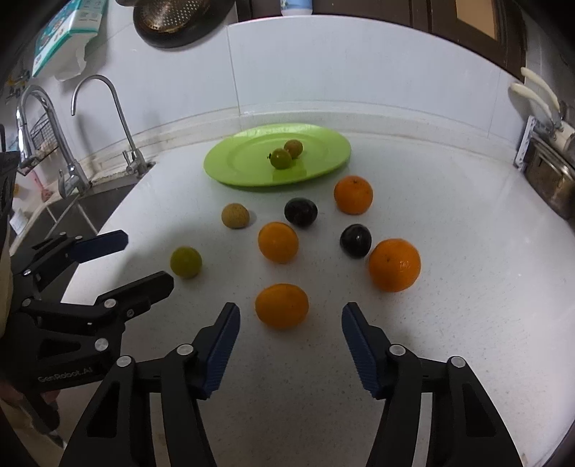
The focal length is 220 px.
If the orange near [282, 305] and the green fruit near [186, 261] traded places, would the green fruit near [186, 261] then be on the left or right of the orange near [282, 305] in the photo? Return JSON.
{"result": "right"}
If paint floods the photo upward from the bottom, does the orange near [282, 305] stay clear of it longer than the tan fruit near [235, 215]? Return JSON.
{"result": "no"}
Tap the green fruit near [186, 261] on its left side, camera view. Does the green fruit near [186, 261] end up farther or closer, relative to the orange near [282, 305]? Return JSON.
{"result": "closer"}
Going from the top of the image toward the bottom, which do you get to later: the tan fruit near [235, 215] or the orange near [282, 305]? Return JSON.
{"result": "the orange"}
